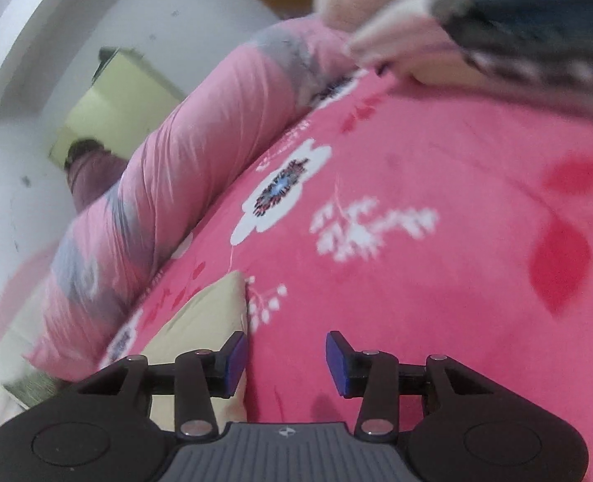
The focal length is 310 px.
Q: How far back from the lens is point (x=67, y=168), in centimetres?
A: Close to 109.9 cm.
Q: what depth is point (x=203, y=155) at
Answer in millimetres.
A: Roughly 721 mm.
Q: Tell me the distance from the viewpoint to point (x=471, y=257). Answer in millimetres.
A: Close to 160 mm.
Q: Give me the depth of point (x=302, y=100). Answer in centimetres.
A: I'd say 77.3 cm.
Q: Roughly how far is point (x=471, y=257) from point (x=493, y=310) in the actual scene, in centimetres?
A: I'd say 4.0 cm.
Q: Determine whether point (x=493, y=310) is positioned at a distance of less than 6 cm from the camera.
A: No.
